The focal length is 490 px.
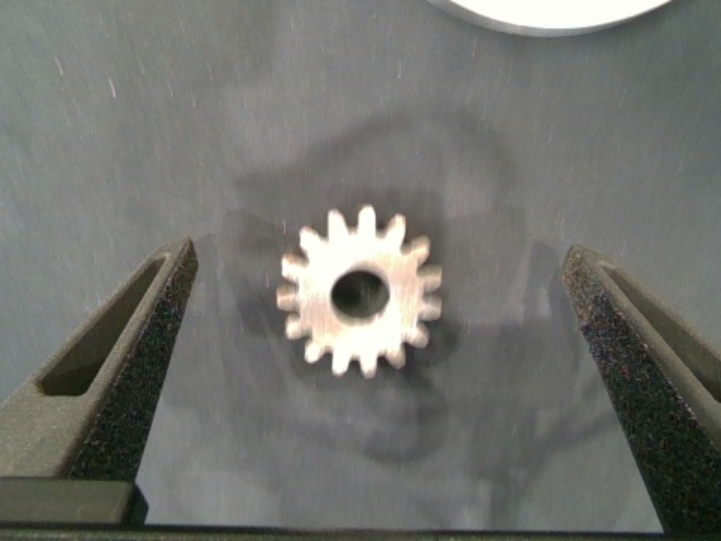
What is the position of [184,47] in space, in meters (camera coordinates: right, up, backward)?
(-0.049, 0.062, -0.132)

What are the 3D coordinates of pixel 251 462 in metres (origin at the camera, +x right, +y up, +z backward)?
(-0.035, -0.062, -0.155)

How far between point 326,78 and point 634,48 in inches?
3.57

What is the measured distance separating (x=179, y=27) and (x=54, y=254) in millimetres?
74

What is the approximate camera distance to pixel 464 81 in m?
0.14

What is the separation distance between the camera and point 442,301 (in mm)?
152

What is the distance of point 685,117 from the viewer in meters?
0.15

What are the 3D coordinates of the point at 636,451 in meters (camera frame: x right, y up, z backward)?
(0.053, -0.035, -0.095)

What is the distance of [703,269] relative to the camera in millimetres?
159

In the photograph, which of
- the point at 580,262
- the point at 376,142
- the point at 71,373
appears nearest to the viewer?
the point at 71,373

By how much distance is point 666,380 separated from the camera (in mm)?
85

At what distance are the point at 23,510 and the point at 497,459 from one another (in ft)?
0.46

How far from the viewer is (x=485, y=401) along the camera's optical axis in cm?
15.9

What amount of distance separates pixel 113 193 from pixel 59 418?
0.275ft

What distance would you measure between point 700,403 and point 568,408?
0.09m

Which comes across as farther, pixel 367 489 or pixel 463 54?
pixel 367 489

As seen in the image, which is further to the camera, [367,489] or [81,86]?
[367,489]

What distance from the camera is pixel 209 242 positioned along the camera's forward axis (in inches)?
5.58

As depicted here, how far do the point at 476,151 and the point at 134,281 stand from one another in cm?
10.0

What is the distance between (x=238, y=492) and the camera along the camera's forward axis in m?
0.16

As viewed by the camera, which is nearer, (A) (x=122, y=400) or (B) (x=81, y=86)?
(A) (x=122, y=400)

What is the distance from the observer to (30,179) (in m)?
0.13

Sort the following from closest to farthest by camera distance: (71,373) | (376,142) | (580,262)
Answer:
1. (71,373)
2. (580,262)
3. (376,142)
